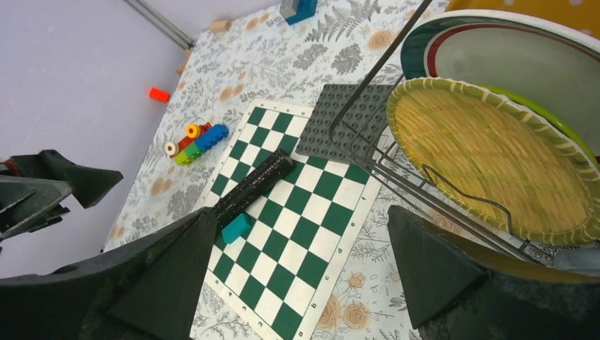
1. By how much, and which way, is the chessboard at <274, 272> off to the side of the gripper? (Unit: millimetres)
40 millimetres to the left
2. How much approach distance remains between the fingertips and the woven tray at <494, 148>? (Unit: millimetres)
81 millimetres
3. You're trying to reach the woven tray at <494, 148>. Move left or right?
Right
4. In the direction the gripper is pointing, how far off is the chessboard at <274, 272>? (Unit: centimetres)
9 centimetres
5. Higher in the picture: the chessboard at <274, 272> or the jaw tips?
The jaw tips
